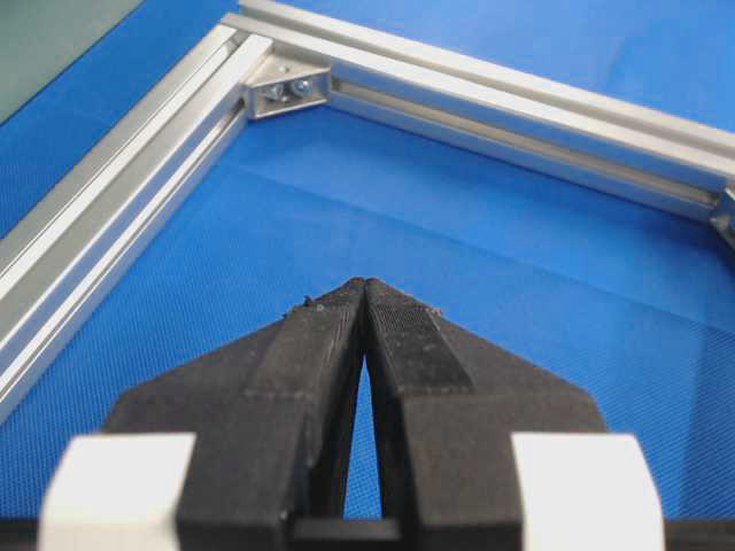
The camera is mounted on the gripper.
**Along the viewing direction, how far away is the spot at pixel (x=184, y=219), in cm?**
29.3 centimeters

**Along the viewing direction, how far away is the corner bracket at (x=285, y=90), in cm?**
33.4 centimeters

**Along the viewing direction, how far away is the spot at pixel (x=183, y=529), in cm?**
6.1 centimeters

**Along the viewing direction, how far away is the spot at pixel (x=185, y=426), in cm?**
7.1 centimeters

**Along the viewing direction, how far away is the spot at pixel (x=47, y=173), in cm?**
30.6 centimeters

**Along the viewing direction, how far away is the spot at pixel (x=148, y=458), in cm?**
6.7 centimeters

